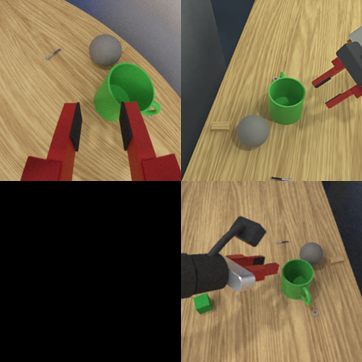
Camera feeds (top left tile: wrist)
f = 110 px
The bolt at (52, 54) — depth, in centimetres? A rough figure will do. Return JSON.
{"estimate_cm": 22}

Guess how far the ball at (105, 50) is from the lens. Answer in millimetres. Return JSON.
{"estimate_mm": 183}

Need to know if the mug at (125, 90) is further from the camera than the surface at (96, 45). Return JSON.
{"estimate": true}

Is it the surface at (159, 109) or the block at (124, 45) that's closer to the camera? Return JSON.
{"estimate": "surface at (159, 109)"}

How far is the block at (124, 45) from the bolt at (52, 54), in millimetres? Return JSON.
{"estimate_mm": 173}

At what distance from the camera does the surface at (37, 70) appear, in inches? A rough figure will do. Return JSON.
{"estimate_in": 8}

